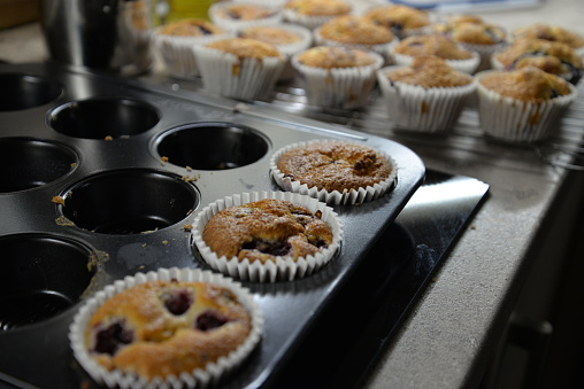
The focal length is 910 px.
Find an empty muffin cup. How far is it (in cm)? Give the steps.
Location: (129, 201)
Opposite edges: (58, 205), (198, 196)
Size in the image = √((198 − 58)² + (205 − 196)²) = 140 px
Real size ≈ 7.7 cm
Distance from the camera = focal length × real size ÷ size in the image = 910 × 7.7 ÷ 140 = 50.0 cm
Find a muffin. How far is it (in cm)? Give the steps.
Location: (267, 235)
Opposite edges: (193, 236), (340, 235)
Size in the image = √((340 − 193)² + (236 − 235)²) = 147 px
Real size ≈ 6.9 cm
Distance from the camera = focal length × real size ÷ size in the image = 910 × 6.9 ÷ 147 = 42.7 cm
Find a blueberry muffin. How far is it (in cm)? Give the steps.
Location: (267, 232)
Opposite edges: (202, 232), (331, 232)
Size in the image = 331 − 202 = 129 px
Real size ≈ 6.1 cm
Distance from the camera = focal length × real size ÷ size in the image = 910 × 6.1 ÷ 129 = 43.0 cm
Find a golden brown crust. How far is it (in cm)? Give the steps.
Location: (168, 327)
Opposite edges: (85, 339), (250, 317)
Size in the image = √((250 − 85)² + (339 − 317)²) = 166 px
Real size ≈ 6.6 cm
Distance from the camera = focal length × real size ÷ size in the image = 910 × 6.6 ÷ 166 = 36.2 cm
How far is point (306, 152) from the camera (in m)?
0.51
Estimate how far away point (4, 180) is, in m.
0.54
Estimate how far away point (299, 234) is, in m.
0.43
